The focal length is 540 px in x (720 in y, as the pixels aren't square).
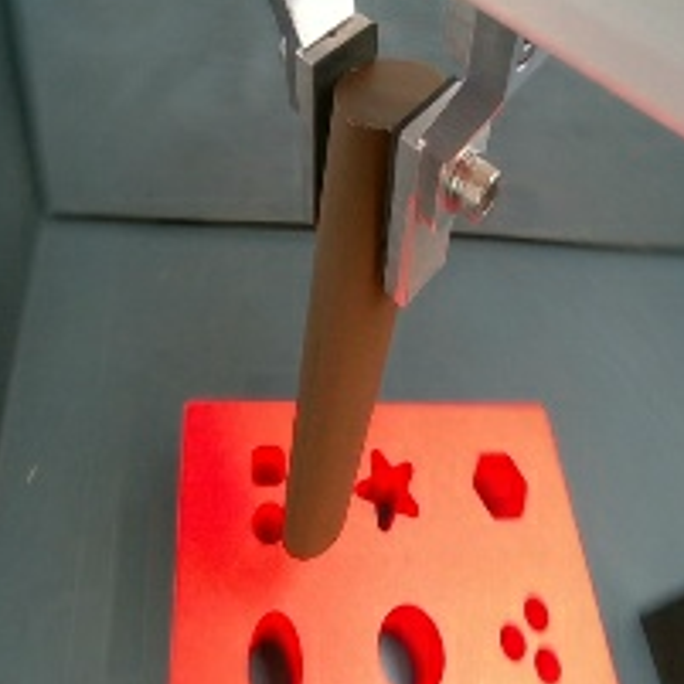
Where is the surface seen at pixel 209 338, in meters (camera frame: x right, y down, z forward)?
(-0.096, -0.002, 0.385)

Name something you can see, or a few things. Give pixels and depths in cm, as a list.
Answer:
- red block (457,614): 28.3 cm
- peg (338,324): 14.2 cm

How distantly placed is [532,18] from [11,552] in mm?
334

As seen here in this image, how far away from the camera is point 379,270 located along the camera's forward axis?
13.1cm

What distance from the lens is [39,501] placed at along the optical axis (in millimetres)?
313

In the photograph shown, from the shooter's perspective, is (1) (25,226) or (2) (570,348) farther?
(2) (570,348)

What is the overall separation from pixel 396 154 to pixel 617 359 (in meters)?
0.41

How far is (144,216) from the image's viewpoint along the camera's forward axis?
0.42 meters

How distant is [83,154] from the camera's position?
39.8 centimetres

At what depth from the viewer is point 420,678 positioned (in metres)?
0.30

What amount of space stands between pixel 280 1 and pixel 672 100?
0.271ft

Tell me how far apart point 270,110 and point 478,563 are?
0.955ft

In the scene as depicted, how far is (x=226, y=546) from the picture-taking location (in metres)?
0.28

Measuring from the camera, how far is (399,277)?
11.9cm

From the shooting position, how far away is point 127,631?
293 mm

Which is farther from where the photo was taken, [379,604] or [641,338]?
[641,338]

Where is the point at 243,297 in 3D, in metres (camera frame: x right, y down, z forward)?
(-0.075, -0.025, 0.407)

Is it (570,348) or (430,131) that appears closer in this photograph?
(430,131)
